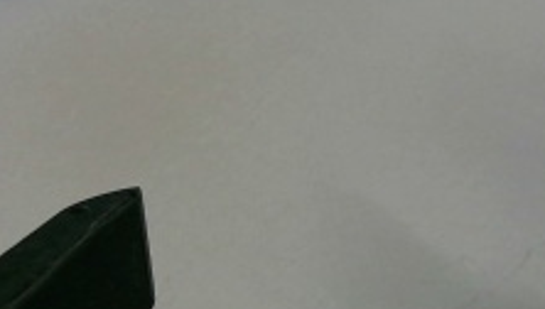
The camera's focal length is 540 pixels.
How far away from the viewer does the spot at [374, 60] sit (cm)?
20.3 cm.

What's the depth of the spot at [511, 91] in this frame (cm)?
17.0 cm.

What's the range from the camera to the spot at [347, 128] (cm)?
18.5 cm.

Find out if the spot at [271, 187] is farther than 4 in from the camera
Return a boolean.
True

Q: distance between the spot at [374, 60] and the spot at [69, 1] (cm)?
19.3 cm.

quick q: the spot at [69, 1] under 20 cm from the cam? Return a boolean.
False

